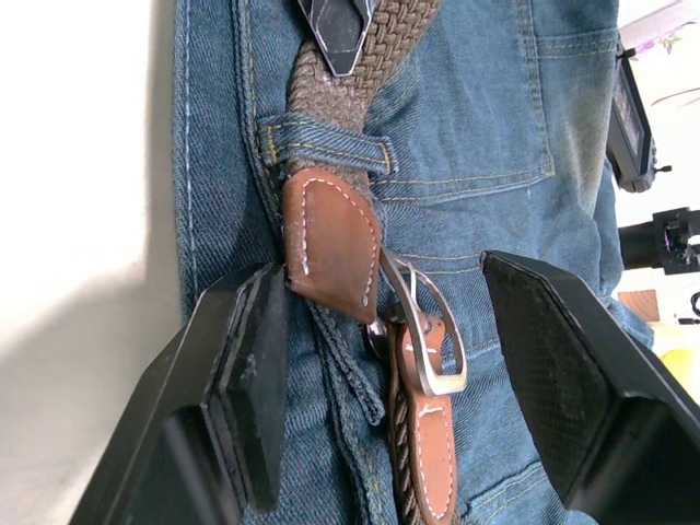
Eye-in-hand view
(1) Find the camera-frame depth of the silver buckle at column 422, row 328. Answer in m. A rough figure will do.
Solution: 0.11 meters
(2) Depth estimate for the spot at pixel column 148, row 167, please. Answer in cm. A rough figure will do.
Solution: 10 centimeters
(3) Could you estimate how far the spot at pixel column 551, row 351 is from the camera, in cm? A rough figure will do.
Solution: 7 centimeters
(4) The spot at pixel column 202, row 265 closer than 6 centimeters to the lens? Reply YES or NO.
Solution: NO
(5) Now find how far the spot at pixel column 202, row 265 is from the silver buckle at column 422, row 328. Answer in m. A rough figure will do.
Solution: 0.06 meters
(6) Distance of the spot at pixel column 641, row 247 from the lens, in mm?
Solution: 449 millimeters
